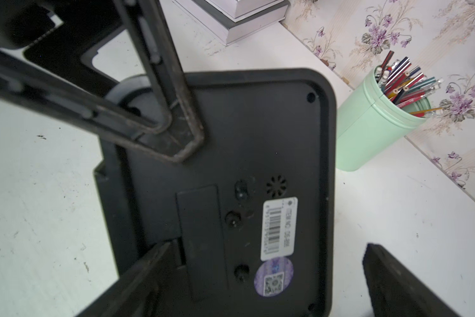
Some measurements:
**Question:** Depth to the white barcode sticker at pixel [279, 210], please.
**Answer:** 0.10 m

